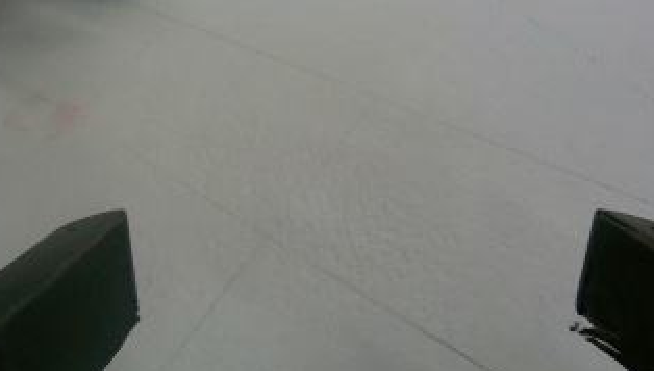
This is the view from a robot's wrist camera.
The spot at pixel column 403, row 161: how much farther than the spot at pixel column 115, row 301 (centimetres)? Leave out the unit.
13.4

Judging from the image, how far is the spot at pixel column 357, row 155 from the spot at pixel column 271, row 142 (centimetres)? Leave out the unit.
4.4

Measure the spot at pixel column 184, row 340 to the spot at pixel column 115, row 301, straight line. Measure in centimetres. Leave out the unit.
11.2

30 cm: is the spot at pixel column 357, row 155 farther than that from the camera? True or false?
False.

